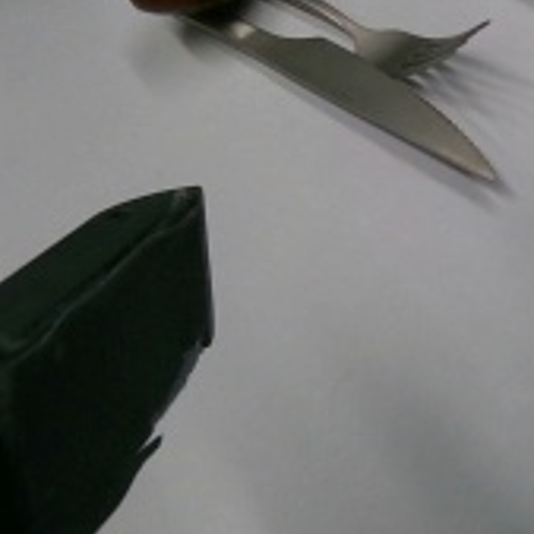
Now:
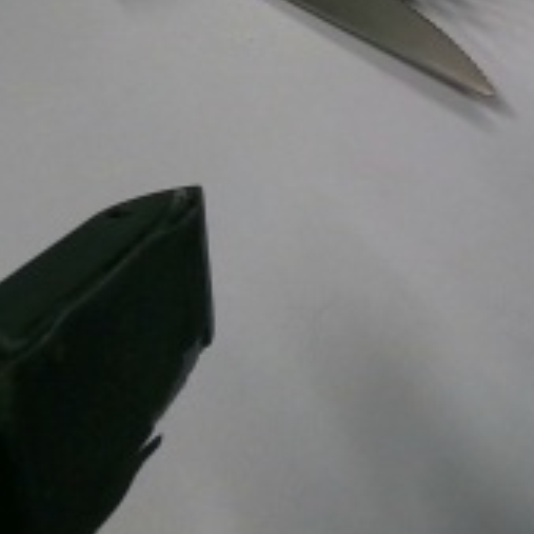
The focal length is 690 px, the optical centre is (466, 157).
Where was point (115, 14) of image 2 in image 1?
[143, 99]
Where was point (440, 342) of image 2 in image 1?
[450, 412]
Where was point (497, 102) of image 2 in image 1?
[499, 185]
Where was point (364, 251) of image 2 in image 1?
[379, 325]
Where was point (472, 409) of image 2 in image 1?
[480, 475]
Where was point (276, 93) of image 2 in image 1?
[294, 175]
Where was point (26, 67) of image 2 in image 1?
[60, 150]
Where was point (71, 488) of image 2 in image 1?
on the gripper
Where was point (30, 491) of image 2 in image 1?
on the gripper
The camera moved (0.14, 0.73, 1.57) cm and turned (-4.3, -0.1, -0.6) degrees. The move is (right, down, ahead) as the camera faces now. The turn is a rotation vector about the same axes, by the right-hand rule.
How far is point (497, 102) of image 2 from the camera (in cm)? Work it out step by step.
In image 1: (499, 185)
Lens distortion: small
Without the rotation = (499, 185) rotated by (4.3, 0.1, 0.6) degrees = (500, 134)
Shift in y = 134 − 102 = 32 px
Pixels from centre = 134 − 157 = -23 px
Depth = (focal length × move down − pixels from centre × move ahead) ÷ shift = (690 × 0.73 − (-23) × 1.57) ÷ 32 = (503.7 − (-36.11)) ÷ 32 = 539.81 ÷ 32 = 16.9 cm
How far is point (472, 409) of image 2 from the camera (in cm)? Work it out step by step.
In image 1: (480, 475)
Lens distortion: small
Without the rotation = (480, 475) rotated by (4.3, 0.1, 0.6) degrees = (478, 414)
Shift in x = 478 − 472 = 6 px, too small to triangulate
Estimated depth ≈ 13.0 cm
